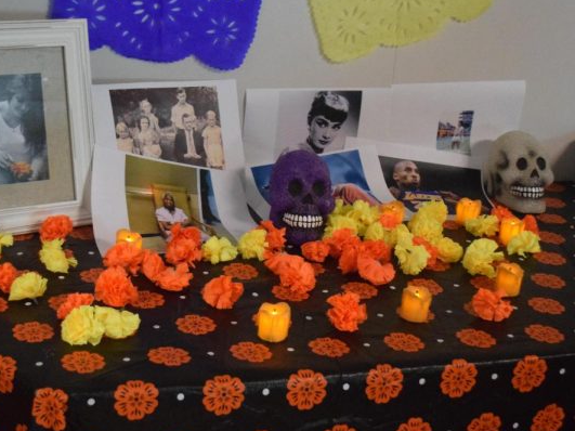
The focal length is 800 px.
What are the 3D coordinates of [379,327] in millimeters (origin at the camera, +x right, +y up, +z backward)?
(117, -144, -1043)

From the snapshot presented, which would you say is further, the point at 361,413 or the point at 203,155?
the point at 203,155

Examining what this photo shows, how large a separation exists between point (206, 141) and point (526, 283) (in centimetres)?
58

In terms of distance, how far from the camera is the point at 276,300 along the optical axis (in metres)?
1.09

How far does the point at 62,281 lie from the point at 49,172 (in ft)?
0.76

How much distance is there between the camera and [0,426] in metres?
0.91

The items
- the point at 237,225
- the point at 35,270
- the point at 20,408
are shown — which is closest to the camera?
the point at 20,408

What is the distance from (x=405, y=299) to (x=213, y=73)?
58 centimetres

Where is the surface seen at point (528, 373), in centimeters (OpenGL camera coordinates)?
(30, -19, -101)

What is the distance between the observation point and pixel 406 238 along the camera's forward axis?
1230 millimetres

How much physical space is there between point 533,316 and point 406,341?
0.20 m

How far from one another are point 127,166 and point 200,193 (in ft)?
0.44

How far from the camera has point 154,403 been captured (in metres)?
0.88

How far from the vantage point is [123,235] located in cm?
116

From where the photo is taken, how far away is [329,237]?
1.23 meters

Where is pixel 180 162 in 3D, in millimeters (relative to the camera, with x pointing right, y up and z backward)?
(-185, 90, -1375)

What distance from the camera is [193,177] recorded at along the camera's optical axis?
4.48 feet

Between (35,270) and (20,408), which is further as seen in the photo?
(35,270)

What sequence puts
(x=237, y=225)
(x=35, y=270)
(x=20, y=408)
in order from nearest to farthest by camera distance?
(x=20, y=408), (x=35, y=270), (x=237, y=225)

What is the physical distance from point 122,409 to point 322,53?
2.66 ft

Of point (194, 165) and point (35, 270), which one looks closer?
point (35, 270)

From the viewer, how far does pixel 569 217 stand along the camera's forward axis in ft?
4.81

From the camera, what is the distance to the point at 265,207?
55.1 inches
